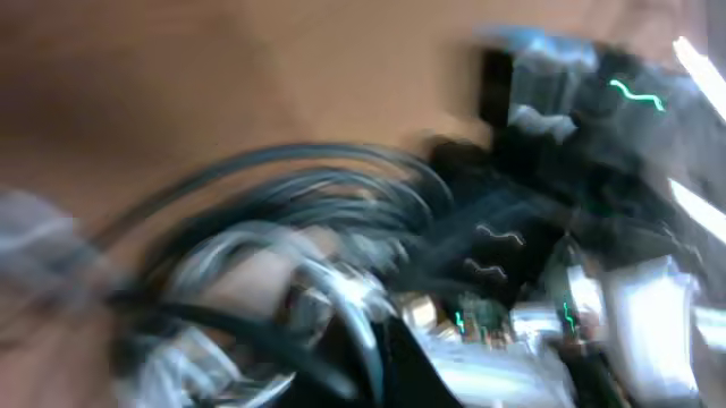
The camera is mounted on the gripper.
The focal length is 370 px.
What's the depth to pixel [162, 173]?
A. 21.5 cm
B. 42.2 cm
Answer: B
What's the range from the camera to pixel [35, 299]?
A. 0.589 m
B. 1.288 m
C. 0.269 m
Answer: C
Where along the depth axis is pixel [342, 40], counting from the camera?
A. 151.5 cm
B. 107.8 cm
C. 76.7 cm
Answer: C
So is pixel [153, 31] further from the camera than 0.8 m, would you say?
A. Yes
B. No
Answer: B
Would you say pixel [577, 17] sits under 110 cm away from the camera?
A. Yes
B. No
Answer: A
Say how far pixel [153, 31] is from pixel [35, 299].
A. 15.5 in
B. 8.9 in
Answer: A
